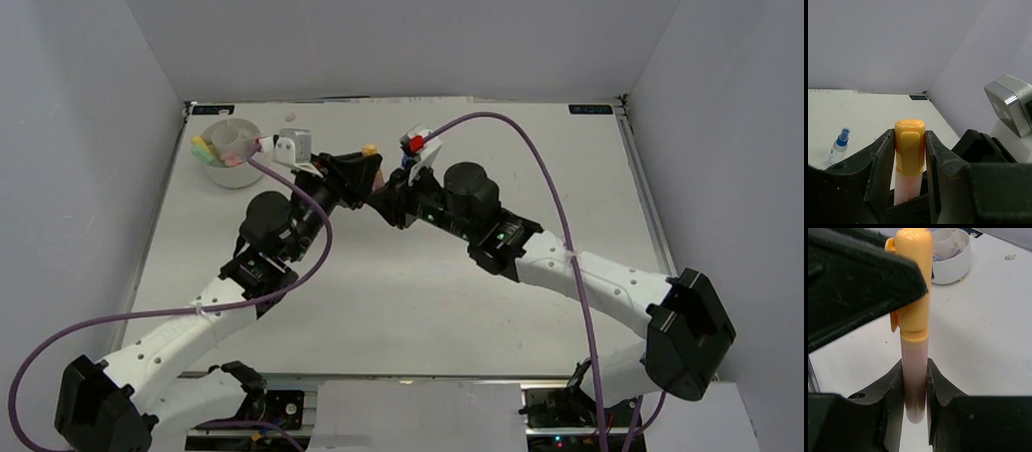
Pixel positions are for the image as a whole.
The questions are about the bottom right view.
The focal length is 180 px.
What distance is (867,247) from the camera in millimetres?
63

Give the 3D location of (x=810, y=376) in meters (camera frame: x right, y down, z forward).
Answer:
(-0.301, 0.099, 0.502)

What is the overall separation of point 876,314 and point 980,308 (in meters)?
0.441

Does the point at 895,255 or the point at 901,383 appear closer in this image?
the point at 895,255

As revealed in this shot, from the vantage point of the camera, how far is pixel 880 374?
1.467 feet

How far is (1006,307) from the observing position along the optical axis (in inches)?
17.78

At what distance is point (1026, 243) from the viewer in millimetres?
557

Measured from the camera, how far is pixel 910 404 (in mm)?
123

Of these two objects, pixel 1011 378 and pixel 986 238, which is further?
pixel 986 238

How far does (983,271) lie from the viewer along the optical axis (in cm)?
53.4

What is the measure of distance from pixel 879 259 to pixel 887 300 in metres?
0.014

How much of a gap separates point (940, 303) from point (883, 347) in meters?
0.198

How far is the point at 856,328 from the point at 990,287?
495 mm

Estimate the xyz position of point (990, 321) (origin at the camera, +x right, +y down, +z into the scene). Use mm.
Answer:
(172, -46, 444)

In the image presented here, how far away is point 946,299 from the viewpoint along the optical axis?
51.6cm

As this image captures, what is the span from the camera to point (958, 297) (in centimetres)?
50.8

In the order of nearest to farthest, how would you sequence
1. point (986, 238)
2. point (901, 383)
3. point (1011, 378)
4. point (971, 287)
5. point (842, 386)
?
point (901, 383), point (1011, 378), point (842, 386), point (971, 287), point (986, 238)
